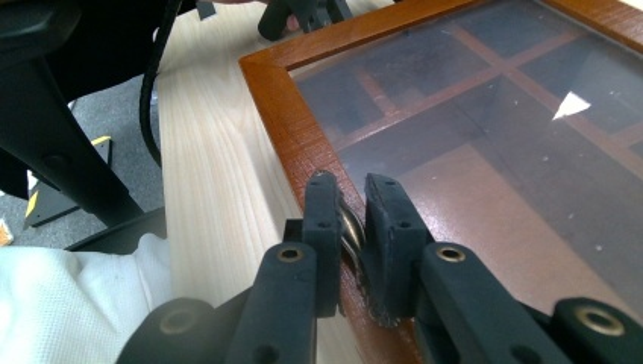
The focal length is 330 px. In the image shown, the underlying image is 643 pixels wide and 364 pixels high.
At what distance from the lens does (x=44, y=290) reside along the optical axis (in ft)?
0.86

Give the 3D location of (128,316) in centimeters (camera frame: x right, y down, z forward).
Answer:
(-15.9, 11.1, 27.0)

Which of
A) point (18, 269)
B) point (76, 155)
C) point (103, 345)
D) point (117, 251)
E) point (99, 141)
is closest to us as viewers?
point (103, 345)

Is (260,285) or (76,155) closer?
(260,285)

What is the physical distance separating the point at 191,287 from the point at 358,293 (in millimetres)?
148

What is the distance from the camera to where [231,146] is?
265 mm

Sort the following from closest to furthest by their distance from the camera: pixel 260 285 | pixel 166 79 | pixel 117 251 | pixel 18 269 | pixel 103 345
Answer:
pixel 260 285 → pixel 103 345 → pixel 18 269 → pixel 166 79 → pixel 117 251

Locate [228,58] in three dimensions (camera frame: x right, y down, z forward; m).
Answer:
(-0.095, -0.126, 0.336)

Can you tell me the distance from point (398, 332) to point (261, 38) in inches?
12.88

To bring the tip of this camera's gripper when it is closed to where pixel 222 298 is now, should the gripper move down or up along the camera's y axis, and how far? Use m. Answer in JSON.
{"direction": "down", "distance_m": 0.064}

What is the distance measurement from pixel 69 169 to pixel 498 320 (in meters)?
0.46

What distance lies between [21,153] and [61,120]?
0.06 m

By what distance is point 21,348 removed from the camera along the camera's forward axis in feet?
0.76

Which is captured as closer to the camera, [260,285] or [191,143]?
[260,285]

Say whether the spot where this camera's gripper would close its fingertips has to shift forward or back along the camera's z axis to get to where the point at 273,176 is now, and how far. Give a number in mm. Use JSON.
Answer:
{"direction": "forward", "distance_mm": 126}

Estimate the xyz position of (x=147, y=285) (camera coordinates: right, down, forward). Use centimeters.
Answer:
(-15.1, 9.1, 28.7)

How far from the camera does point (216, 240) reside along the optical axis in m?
0.22

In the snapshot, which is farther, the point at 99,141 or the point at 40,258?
the point at 99,141

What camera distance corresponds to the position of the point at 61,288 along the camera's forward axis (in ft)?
0.87

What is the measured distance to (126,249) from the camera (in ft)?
1.35

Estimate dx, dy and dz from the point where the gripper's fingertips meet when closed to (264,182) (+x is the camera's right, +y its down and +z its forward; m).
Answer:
(-0.049, -0.006, 0.125)

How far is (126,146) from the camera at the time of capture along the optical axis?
141.8 cm

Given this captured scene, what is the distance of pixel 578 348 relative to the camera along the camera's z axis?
0.05 meters

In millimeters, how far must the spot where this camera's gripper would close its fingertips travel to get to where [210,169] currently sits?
174

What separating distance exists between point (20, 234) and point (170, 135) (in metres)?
1.42

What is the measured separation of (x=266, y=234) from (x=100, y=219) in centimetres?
37.1

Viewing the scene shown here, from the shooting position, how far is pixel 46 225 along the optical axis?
4.097ft
